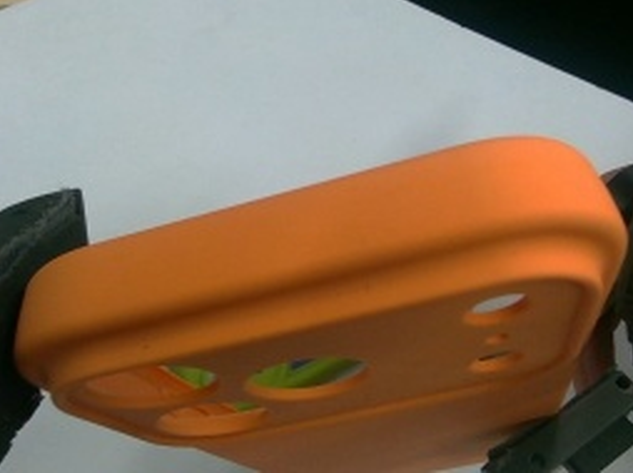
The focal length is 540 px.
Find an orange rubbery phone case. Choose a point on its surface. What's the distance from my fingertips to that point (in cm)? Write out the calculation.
Where the fingertips would meet: at (355, 204), depth ≈ 11.2 cm
Orange rubbery phone case: at (337, 327), depth ≈ 5.7 cm
Ahead = object depth - fingertip depth = 5.7 - 11.2 = -5.5 cm
Right of the fingertips ≈ -0.7 cm
Down from the fingertips ≈ 1.0 cm
Distance = √(ahead² + right² + down²) = √((-5.5)² + (-0.7)² + 1.0²) = 5.6 cm
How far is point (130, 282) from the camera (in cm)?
6.0
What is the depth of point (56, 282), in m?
0.06
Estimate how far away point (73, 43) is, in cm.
34.5
